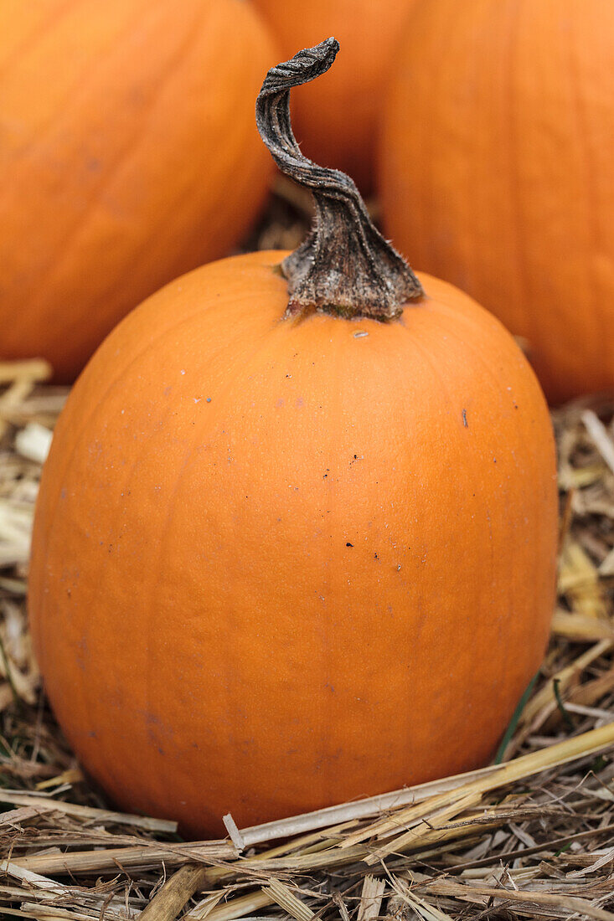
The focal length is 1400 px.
In the real world, the longest dimension of the gray brown stem near (339, 215) is about 10cm.
Side to side, the width of the foreground pumpkin near (295, 526) is about 19cm.
Taking its longest dimension, the foreground pumpkin near (295, 526) measures about 30cm.
The distance of the gray brown stem near (339, 215) from the foreground pumpkin near (295, 526) is about 12cm.
The camera's distance to the gray brown stem near (339, 215) comes out to 53cm.
